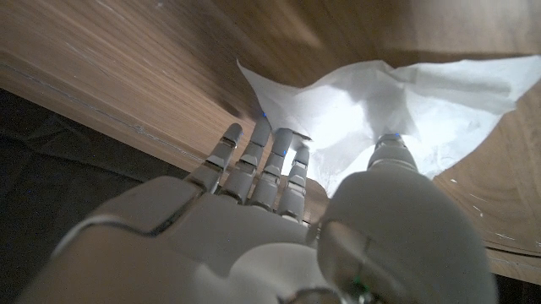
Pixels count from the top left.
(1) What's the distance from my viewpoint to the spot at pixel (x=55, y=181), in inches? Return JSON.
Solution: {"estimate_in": 19.0}
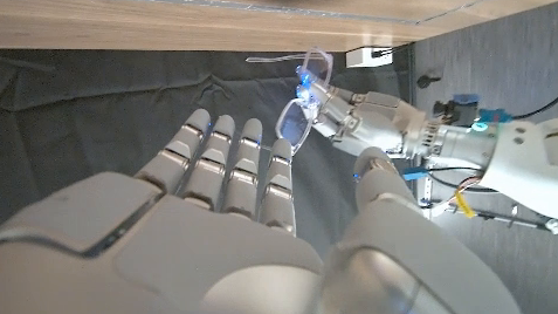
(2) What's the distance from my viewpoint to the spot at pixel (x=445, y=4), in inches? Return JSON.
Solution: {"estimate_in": 20.4}
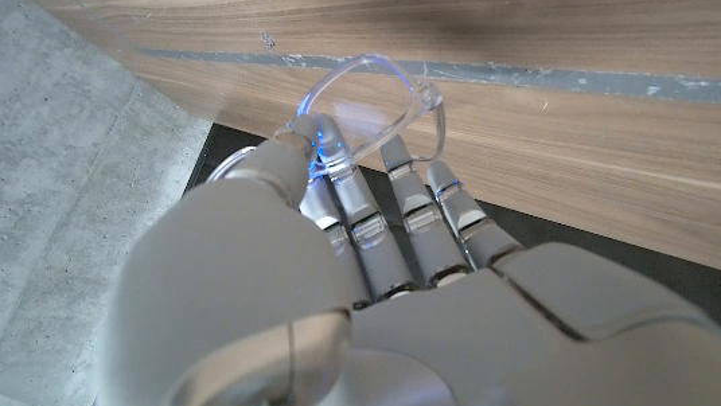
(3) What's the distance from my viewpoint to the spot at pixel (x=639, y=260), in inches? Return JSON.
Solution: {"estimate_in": 14.3}
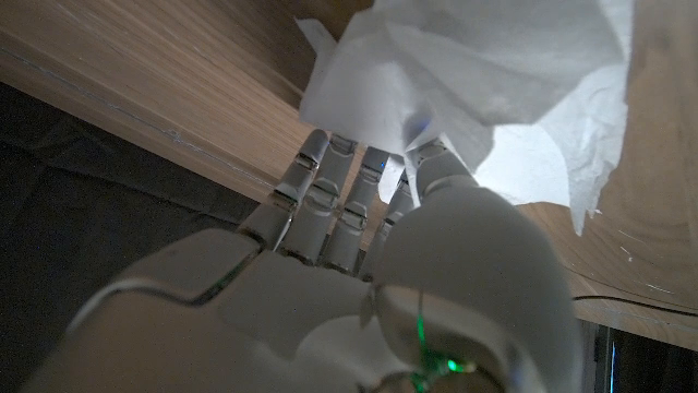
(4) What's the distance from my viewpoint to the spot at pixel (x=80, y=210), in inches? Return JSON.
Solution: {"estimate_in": 19.2}
